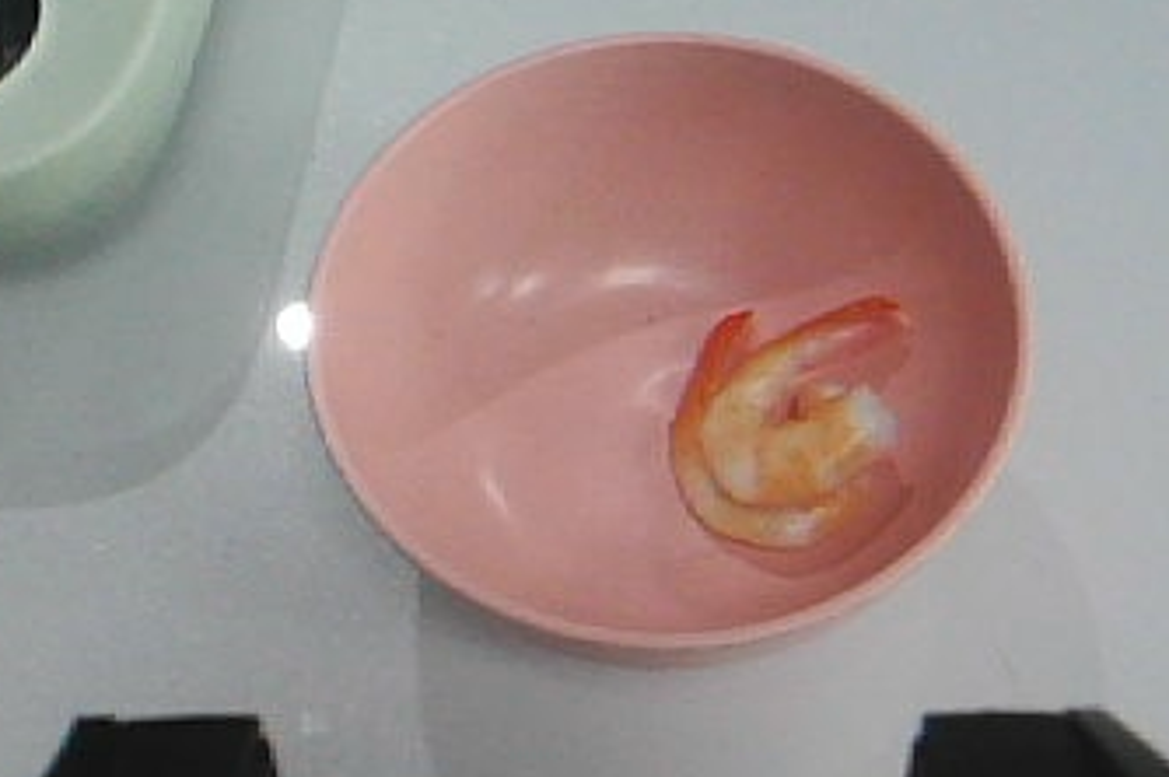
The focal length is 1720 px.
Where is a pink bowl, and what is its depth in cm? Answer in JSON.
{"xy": [530, 267], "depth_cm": 37.2}
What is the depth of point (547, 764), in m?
0.339
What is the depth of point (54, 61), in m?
0.358
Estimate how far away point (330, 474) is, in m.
0.374
